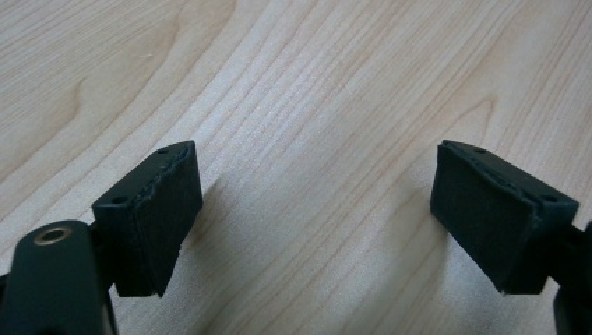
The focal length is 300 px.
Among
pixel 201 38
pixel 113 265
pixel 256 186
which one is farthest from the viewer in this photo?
pixel 201 38

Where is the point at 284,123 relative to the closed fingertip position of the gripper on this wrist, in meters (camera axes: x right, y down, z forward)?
(-0.014, -0.019, 0.005)

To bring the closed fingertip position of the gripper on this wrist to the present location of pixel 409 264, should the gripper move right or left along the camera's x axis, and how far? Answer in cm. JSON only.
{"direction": "right", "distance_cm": 2.6}

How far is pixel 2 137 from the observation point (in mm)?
113

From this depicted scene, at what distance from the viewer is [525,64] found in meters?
0.128

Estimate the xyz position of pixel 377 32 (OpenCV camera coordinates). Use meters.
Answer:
(0.037, -0.061, 0.135)

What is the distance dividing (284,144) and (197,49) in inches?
2.38

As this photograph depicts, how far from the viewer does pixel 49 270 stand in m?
0.052

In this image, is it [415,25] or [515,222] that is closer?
[515,222]

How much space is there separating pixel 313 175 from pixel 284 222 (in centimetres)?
2.0

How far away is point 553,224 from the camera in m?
0.060

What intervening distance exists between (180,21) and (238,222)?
9.9 centimetres

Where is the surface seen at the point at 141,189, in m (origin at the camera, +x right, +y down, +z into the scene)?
(-0.033, 0.005, 0.065)

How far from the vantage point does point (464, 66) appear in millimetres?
128

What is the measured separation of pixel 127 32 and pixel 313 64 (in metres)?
0.085

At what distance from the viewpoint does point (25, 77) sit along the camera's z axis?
0.409ft

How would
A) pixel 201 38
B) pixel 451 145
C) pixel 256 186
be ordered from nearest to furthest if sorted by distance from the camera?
pixel 451 145, pixel 256 186, pixel 201 38

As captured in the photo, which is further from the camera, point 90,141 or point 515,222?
point 90,141

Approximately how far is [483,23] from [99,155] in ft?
0.566

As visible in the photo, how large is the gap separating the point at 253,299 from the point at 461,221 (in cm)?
6.4

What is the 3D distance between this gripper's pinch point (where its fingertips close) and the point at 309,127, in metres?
0.018

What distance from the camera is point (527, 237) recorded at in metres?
0.062

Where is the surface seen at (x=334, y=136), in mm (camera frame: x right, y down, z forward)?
(14, -12, 114)

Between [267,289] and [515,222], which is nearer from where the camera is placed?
[515,222]

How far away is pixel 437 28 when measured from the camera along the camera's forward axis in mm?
137

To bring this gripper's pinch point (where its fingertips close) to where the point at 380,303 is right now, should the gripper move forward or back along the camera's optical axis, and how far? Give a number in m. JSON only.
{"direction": "back", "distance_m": 0.021}

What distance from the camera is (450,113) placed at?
11.8cm
